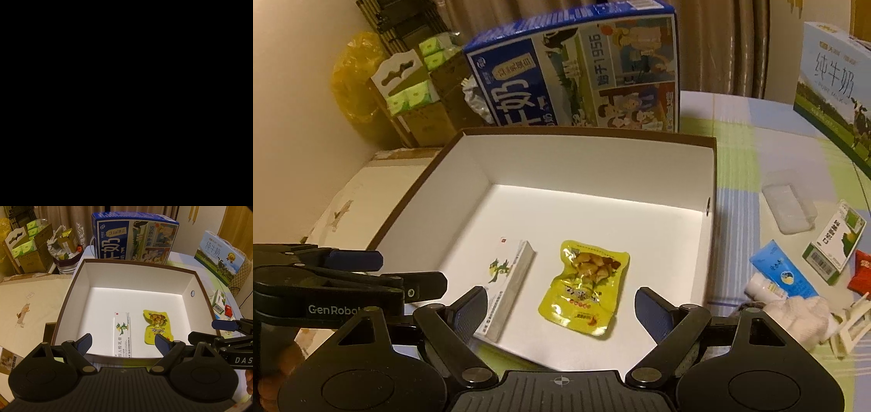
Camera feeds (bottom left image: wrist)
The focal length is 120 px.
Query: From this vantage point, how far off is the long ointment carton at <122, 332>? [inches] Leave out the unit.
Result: 11.1
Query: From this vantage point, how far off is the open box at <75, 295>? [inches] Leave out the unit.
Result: 10.7
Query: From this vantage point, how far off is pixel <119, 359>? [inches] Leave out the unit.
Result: 7.0
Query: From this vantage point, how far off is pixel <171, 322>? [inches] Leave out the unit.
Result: 13.2
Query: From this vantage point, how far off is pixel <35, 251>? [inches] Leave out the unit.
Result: 26.5
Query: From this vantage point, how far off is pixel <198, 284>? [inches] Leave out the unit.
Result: 11.6
